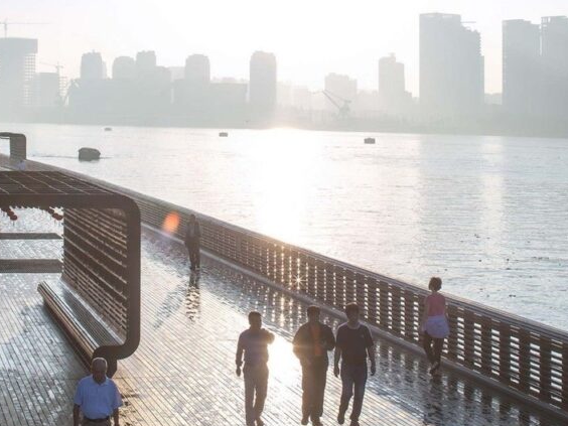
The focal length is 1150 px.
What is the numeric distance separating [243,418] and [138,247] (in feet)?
12.3

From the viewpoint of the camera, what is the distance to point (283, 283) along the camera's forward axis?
28.7 meters

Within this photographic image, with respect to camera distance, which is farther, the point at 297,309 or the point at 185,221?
the point at 185,221

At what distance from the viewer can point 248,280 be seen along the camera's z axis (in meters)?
30.3

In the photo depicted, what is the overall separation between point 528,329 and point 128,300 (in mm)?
6114

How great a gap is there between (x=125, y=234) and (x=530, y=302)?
106 ft

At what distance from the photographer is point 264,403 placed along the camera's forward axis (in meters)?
15.9

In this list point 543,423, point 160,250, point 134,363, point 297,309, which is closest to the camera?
point 543,423

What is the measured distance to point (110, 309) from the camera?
19.6 m

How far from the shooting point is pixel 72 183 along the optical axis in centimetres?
2051

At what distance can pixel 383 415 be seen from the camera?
16079 millimetres

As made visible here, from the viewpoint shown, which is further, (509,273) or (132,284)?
(509,273)

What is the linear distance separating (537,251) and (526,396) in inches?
2056

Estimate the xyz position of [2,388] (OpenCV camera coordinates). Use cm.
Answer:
(-421, 262, 1706)

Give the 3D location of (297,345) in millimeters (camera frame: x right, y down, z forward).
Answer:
(169, 1663, 14419)

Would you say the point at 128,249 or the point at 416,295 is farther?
the point at 416,295

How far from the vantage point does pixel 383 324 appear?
22.6m

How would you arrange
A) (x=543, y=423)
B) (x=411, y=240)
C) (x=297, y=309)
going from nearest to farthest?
1. (x=543, y=423)
2. (x=297, y=309)
3. (x=411, y=240)

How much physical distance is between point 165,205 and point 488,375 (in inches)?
1065

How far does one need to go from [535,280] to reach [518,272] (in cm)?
286

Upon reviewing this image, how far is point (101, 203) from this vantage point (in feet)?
59.1

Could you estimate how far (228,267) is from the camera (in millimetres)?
32786

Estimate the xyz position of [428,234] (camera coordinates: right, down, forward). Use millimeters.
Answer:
(9661, 1422, 77660)
